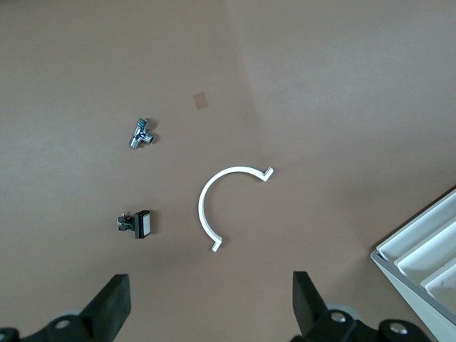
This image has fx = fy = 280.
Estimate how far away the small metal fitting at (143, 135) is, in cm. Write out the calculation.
Real size ≈ 3.7 cm
Edges: (134, 131), (152, 139)
Size in pixels = √((152 - 134)² + (139 - 131)²) = 20 px
Distance from the camera = focal length · real size / size in pixels = 280 · 3.7 / 20 = 51.8 cm
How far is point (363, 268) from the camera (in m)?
0.566
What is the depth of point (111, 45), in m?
0.529
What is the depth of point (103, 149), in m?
0.550
